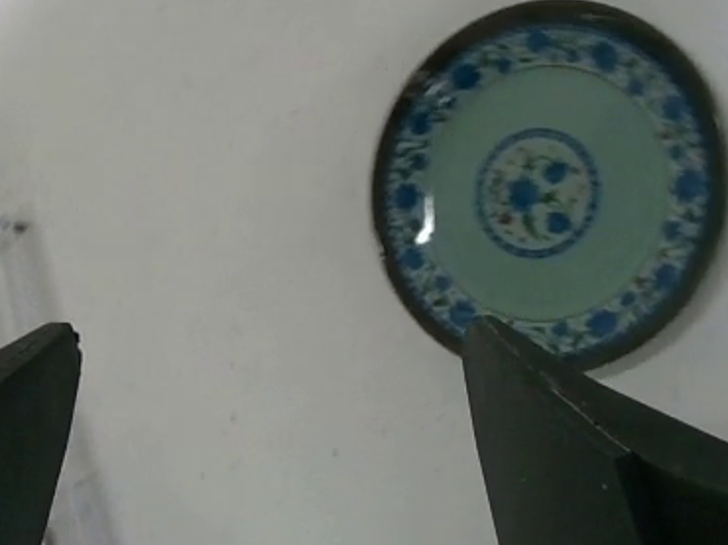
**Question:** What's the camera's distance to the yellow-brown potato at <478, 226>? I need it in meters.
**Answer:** I can't see the yellow-brown potato here.

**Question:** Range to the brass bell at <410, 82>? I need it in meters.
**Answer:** There isn't a brass bell in this view.

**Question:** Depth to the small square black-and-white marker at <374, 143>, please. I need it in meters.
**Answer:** I can't answer that: there isn't a small square black-and-white marker in the photo.

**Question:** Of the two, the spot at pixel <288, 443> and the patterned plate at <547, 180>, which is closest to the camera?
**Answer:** The patterned plate at <547, 180> is nearer the lens.

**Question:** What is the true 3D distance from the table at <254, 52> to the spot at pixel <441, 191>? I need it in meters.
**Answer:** It comes to 0.149 meters.

